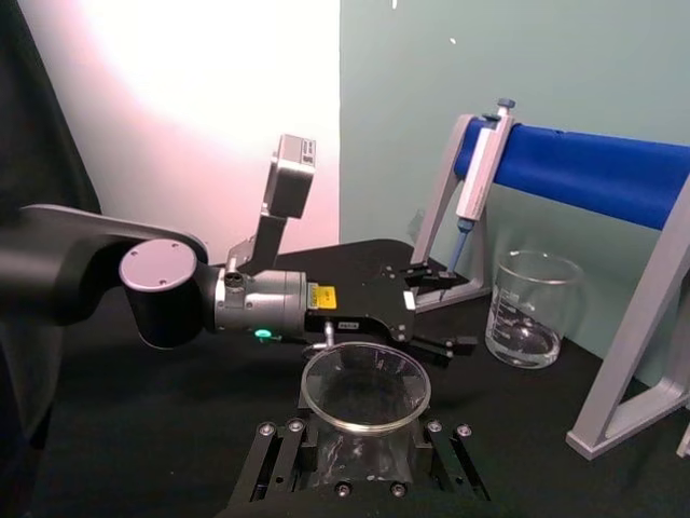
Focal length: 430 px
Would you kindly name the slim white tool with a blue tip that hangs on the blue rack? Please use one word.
Pipette
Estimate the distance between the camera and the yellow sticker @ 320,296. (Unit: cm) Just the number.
37.2
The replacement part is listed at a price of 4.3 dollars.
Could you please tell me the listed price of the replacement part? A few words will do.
4.3 dollars
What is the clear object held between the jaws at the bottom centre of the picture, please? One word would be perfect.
Beaker
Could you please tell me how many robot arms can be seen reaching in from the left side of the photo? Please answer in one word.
One
